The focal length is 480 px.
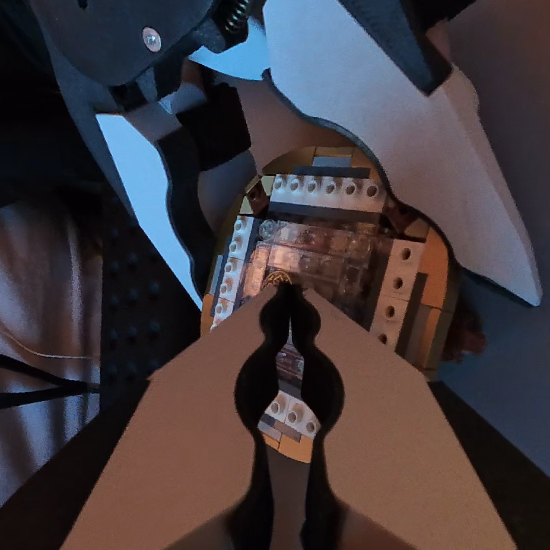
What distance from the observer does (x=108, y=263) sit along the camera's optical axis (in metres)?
0.307

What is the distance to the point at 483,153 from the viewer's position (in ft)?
0.372

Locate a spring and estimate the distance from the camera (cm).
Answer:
[241, 4], 12.3 cm

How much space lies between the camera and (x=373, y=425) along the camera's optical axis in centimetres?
8.1

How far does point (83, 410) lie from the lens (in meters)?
0.338

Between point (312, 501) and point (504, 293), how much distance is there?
86 millimetres

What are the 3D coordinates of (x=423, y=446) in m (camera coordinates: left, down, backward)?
(-0.025, 0.029, -0.077)

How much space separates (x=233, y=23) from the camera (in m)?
0.124

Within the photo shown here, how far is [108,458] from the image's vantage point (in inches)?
3.02

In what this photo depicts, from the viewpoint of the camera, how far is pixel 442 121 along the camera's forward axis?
108 mm

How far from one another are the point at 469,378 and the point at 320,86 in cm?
10.3

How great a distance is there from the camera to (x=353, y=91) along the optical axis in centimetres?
11.4

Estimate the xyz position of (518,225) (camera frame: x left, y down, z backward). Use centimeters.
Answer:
(-6.2, -1.2, -12.0)
